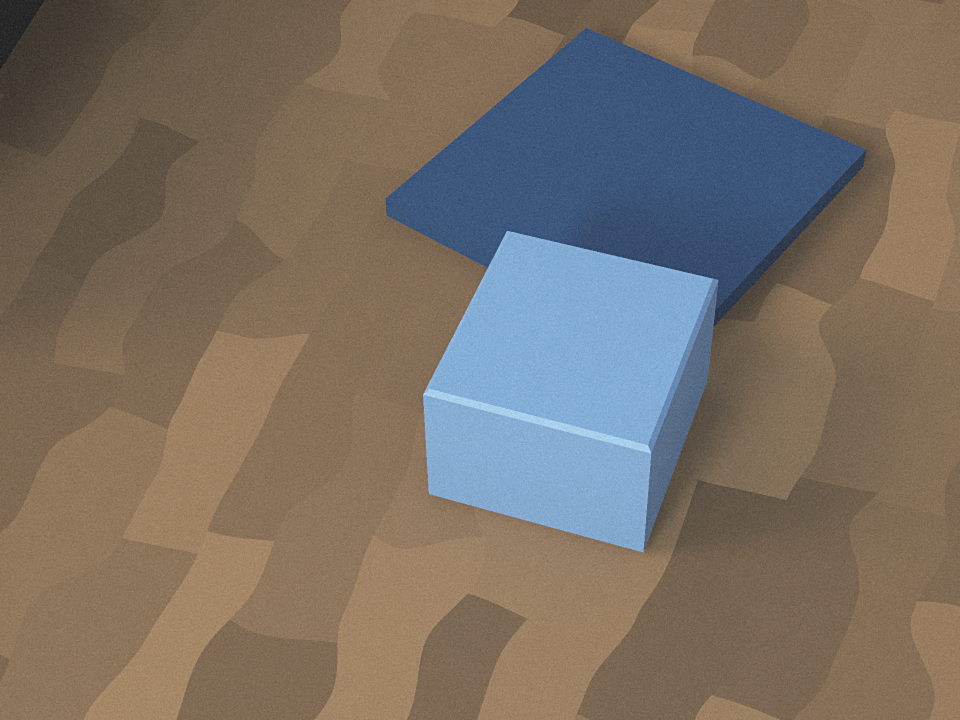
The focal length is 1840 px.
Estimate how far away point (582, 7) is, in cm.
53.8
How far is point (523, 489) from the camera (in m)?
0.399
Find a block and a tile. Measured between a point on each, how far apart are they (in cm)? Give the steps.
Block: at (570, 389), depth: about 38.7 cm
Tile: at (631, 170), depth: about 47.9 cm
Offset across the image: about 5.9 cm
Depth offset = 47.9 - 38.7 = 9.2 cm
Distance = sqrt(offset across the image^2 + depth offset^2) = sqrt(5.9^2 + 9.2^2) = 10.9 cm
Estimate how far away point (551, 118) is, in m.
0.494
